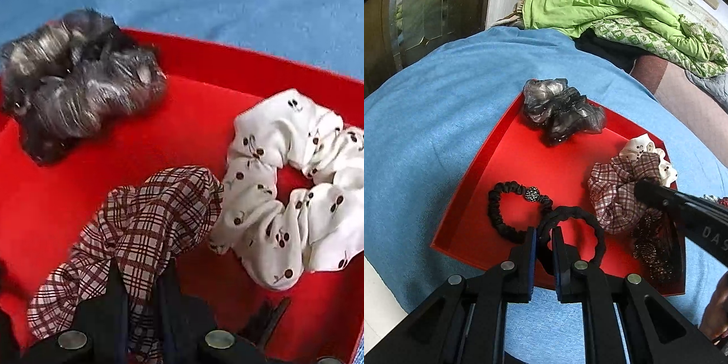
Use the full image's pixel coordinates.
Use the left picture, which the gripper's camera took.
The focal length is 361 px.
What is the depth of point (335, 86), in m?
0.164
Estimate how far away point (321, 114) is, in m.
0.145
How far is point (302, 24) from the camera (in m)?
0.228
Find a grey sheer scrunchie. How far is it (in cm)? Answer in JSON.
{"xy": [79, 79], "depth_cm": 17.2}
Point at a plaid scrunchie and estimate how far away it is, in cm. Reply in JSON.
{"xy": [143, 227], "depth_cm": 11.4}
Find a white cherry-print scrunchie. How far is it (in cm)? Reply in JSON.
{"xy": [301, 194], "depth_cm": 13.4}
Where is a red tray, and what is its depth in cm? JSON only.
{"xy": [336, 311], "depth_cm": 12.8}
